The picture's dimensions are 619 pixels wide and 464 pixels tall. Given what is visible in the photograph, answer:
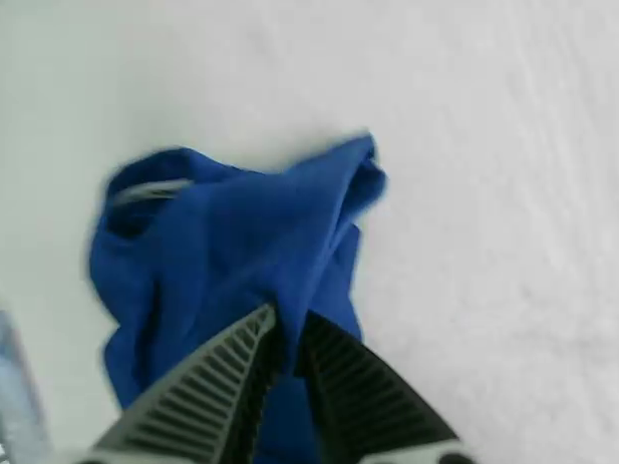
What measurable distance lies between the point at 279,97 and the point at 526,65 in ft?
0.347

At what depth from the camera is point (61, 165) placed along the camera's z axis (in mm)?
279

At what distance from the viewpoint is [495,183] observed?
183 mm

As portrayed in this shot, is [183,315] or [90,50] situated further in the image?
[90,50]

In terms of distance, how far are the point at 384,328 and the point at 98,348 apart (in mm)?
185

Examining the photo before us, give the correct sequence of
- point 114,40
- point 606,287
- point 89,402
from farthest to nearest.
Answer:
point 89,402
point 114,40
point 606,287

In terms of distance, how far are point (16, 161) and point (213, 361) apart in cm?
26.7

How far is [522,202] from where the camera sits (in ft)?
0.592

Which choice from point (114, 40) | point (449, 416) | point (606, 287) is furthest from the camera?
point (114, 40)

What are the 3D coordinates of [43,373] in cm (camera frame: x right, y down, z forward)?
(-18.0, 9.6, 30.9)

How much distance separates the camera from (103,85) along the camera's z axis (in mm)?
258

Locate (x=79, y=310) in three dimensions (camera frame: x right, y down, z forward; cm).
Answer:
(-14.5, 4.9, 28.8)

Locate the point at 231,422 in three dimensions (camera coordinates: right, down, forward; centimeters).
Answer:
(-1.5, 3.7, 8.7)

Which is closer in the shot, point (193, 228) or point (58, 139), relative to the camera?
point (193, 228)

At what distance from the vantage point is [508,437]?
7.61 inches

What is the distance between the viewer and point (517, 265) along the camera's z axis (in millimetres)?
184

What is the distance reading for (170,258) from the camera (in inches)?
7.68

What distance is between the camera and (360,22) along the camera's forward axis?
196mm

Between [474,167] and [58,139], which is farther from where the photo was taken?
[58,139]

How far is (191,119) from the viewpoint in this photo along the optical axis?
0.778 ft

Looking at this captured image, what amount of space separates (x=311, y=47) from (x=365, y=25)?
26 millimetres

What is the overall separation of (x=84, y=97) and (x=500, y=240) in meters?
0.237

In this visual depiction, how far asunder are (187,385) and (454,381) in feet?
0.468
